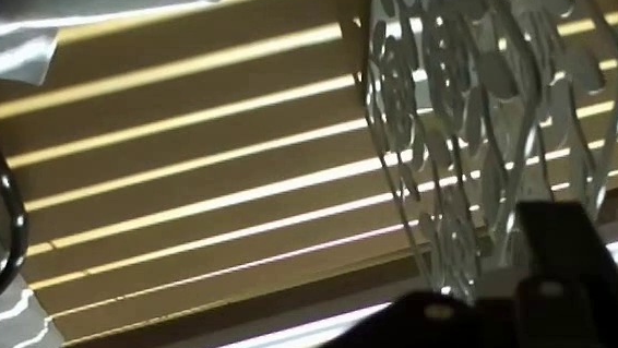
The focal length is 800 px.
| nearer item, the surface at (161, 21) vs the surface at (26, 328) | the surface at (161, 21) |
| range to the surface at (127, 344) | 0.512m |
| distance the surface at (240, 250) to the surface at (26, 328) | 0.127m |
| distance camera to the surface at (211, 50) | 0.361m |
| the surface at (240, 250) distance to camera | 0.467m |
| the surface at (337, 280) camera distance | 0.504m |
